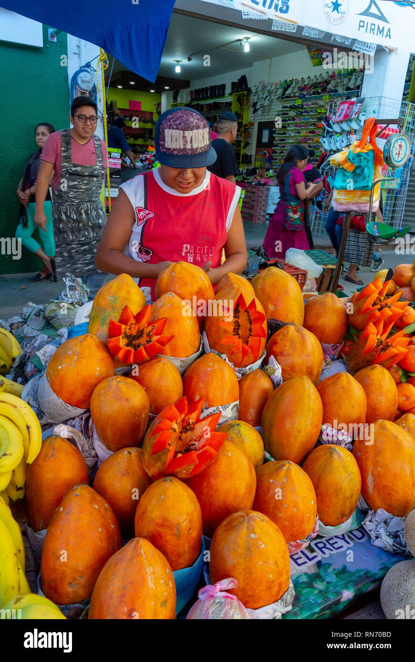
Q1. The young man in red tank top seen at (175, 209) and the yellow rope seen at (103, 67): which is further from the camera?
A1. The yellow rope is the farther one.

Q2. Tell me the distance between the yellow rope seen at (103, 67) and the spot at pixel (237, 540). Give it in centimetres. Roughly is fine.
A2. Roughly 341 cm.

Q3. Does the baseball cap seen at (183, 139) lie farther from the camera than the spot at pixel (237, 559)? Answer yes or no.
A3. yes

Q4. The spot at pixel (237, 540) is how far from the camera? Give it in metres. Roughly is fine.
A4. 1.02 m, roughly.

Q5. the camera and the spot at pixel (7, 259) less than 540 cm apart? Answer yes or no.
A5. yes

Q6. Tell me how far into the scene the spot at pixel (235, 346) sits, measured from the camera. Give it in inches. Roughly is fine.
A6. I'd say 50 in.

